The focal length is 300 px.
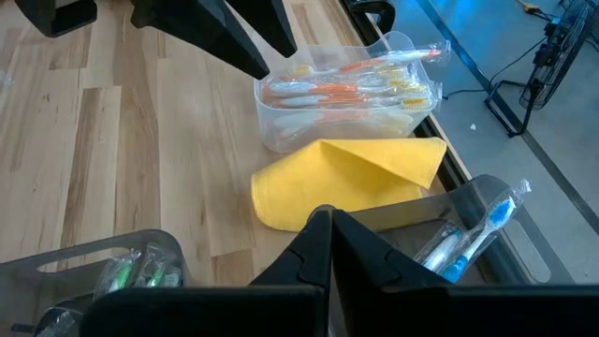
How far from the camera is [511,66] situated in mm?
2049

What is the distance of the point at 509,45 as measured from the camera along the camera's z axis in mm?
2249

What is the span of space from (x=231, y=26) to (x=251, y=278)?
21.4cm

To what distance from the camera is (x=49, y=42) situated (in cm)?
41.6

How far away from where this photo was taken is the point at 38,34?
42.3 centimetres

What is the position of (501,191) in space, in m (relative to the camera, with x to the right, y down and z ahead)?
(0.176, 0.020, 0.270)

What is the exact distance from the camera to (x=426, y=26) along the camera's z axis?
7.408 ft

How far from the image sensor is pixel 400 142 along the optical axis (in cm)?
34.2

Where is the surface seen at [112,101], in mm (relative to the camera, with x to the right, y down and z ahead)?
(-240, -84, 375)

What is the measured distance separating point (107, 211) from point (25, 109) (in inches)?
7.13

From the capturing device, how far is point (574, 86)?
6.739 ft

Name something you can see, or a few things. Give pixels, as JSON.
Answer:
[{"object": "clear bin", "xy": [346, 89]}]

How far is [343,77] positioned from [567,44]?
1751mm

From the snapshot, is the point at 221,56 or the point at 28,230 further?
the point at 28,230

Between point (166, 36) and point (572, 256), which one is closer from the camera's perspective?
point (166, 36)

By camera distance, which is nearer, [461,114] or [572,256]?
[572,256]

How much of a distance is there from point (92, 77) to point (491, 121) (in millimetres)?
1938

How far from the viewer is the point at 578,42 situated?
1472 mm
